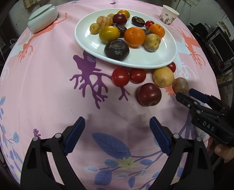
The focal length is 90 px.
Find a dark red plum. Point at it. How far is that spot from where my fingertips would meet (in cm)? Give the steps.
Where the fingertips would meet: pixel (116, 116), depth ≈ 13.1 cm
Dark red plum: pixel (149, 94), depth ≈ 13.0 cm
Forward = object depth - fingertip depth = 13.0 - 13.1 = -0.1 cm
Right of the fingertips ≈ 5.0 cm
Down from the fingertips ≈ -3.2 cm
Total distance = √(forward² + right² + down²) = √((-0.1)² + 5.0² + (-3.2)²) = 5.9 cm
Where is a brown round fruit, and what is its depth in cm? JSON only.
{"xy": [181, 85], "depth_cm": 15.1}
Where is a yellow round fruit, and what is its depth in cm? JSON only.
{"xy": [163, 77], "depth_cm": 14.7}
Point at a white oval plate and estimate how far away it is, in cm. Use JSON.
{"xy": [153, 58], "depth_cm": 17.7}
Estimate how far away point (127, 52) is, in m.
0.146
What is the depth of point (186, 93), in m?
0.152
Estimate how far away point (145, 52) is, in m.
0.181
